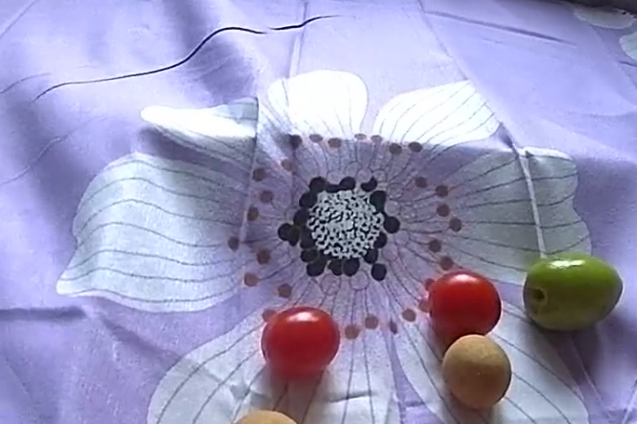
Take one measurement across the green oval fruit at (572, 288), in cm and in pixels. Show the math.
Real size ≈ 3.2 cm
Opposite edges: (572, 253), (572, 331)
Size in pixels = 331 - 253 = 78 px
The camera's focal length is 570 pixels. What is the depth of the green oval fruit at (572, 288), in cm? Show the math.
Distance = focal length × real size / size in pixels = 570 × 3.2 / 78 = 23.4 cm
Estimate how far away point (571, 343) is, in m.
0.231
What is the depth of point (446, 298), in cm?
21.8
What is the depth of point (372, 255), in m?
0.237
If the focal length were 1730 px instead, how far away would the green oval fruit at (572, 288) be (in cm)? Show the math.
Distance = focal length × real size / size in pixels = 1730 × 3.2 / 78 = 71.0 cm
